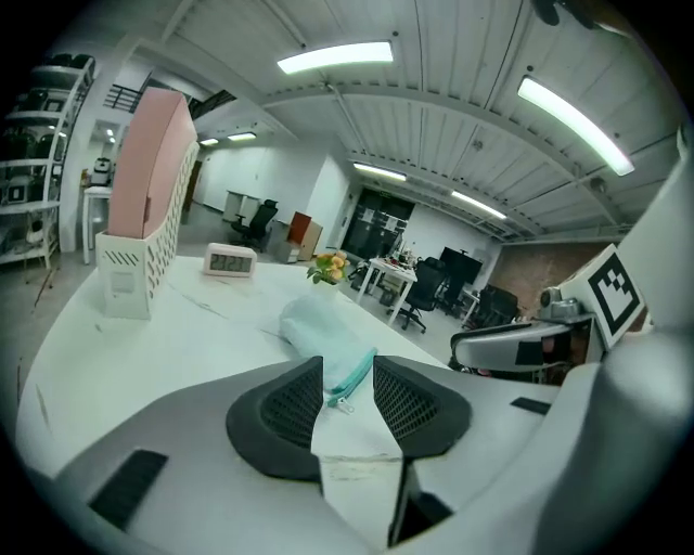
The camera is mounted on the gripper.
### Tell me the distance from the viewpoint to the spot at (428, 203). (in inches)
Around 158.5 inches.

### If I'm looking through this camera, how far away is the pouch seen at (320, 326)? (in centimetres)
I'd say 28.9 centimetres.

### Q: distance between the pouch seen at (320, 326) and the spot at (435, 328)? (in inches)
Around 118.4 inches, point to point.

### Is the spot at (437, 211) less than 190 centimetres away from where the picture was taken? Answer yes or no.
No.

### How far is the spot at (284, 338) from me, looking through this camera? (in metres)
It's roughly 0.272 metres from the lens.

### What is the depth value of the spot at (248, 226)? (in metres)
Its depth is about 3.067 metres.

